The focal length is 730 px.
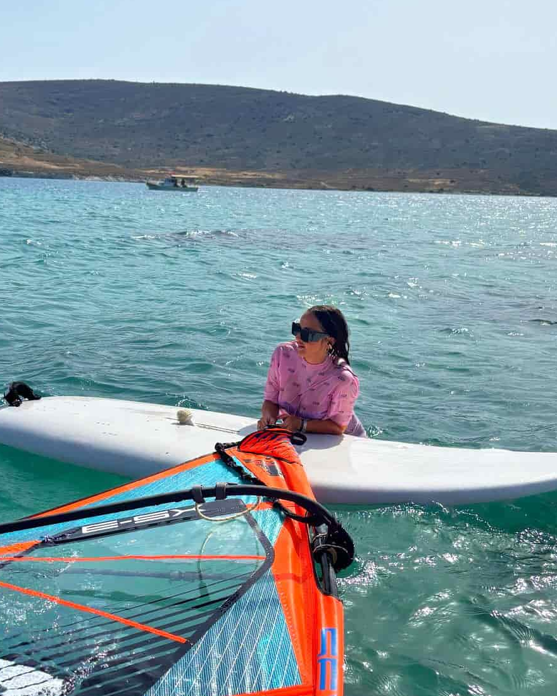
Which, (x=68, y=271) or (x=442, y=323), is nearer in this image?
(x=442, y=323)

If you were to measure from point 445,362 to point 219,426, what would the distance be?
15.2 ft

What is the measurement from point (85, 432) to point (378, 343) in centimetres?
593

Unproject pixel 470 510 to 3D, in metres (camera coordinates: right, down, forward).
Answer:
(1.34, 1.13, 5.07)

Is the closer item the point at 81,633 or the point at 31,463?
the point at 81,633

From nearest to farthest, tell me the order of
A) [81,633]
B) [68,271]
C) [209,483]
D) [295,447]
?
[81,633]
[209,483]
[295,447]
[68,271]

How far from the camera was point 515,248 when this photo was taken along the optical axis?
27.3 metres

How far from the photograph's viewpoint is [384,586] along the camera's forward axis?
4210 millimetres

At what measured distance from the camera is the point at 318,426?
5692 millimetres

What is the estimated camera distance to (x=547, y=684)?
3397 millimetres

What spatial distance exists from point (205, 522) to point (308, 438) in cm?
218

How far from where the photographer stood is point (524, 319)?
13119 mm

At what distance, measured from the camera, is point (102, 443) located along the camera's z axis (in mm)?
5784

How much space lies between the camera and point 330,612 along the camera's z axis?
311 centimetres

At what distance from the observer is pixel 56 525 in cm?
365

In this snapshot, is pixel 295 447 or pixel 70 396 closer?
pixel 295 447

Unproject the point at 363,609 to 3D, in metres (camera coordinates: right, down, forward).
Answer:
(0.46, 1.42, 3.97)

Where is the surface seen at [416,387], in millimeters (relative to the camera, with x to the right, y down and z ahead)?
(1630, 467, 8604)

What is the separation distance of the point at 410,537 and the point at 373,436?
2.20m

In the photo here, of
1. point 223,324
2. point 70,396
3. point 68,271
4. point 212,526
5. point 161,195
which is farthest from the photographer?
point 161,195

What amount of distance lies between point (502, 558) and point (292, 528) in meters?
1.63

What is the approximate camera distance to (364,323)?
1261cm

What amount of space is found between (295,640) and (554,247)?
28054 millimetres
